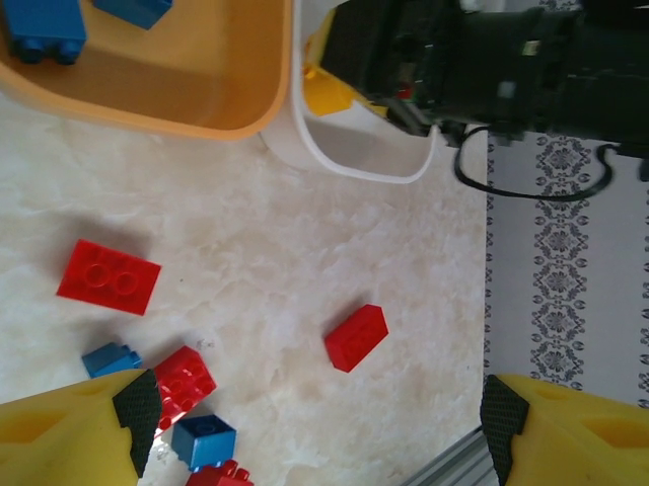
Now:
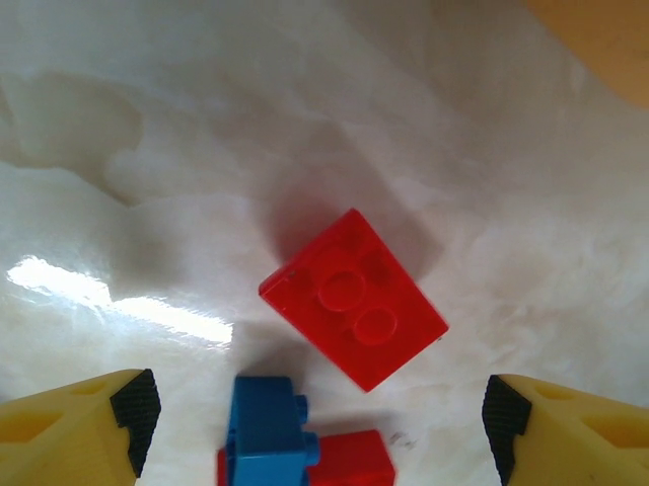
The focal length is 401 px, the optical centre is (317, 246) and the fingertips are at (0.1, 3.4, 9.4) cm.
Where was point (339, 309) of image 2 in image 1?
[101, 284]
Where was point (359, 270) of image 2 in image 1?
[100, 263]
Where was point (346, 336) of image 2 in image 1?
[116, 295]
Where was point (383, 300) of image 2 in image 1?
[120, 270]
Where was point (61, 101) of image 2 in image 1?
out of view
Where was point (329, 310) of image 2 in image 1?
[97, 287]
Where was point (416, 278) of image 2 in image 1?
[143, 257]
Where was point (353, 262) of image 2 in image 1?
[93, 261]
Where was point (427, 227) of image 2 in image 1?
[133, 232]
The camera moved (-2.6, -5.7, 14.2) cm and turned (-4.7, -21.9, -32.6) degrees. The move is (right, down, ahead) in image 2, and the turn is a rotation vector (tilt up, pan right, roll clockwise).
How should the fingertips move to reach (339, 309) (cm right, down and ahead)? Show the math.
Same point in image 1: (101, 284)
Lens distortion: small
With the camera's turn undone = (101, 284) rotated by (4.7, 21.9, 32.6) degrees = (285, 181)
Parallax in y = 181 - 309 = -128 px
Pixels from centre = 181 - 246 = -65 px
Depth = (focal length × move down - pixels from centre × move ahead) / parallax = (401 × (-5.7) - (-65) × 14.2) / (-128) = (-2285.7 - (-923)) / (-128) = -1362.7 / (-128) = 10.6 cm
Right of the camera = (x - centre x) × depth / focal length = (339 - 317) × 10.6 / 401 = 0.6 cm
Down from the camera = (y - centre y) × depth / focal length = (309 - 246) × 10.6 / 401 = 1.7 cm
From the fingertips = (right, down, depth) - fingertips = (0.6, 1.7, 10.6) - (0.1, 3.4, 9.4) = (0.5, -1.7, 1.2) cm
Between the fingers? no
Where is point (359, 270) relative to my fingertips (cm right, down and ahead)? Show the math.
Same point in image 1: (100, 263)
Lens distortion: small
With the camera's turn undone = (100, 263) rotated by (4.7, 21.9, 32.6) degrees = (293, 164)
Parallax in y = 164 - 270 = -106 px
Pixels from centre = 164 - 246 = -82 px
Depth = (focal length × move down - pixels from centre × move ahead) / parallax = (401 × (-5.7) - (-82) × 14.2) / (-106) = (-2285.7 - (-1164.4)) / (-106) = -1121.3 / (-106) = 10.6 cm
Right of the camera = (x - centre x) × depth / focal length = (359 - 317) × 10.6 / 401 = 1.1 cm
Down from the camera = (y - centre y) × depth / focal length = (270 - 246) × 10.6 / 401 = 0.6 cm
From the fingertips = (right, down, depth) - fingertips = (1.1, 0.6, 10.6) - (0.1, 3.4, 9.4) = (1.0, -2.8, 1.2) cm
Between the fingers? no
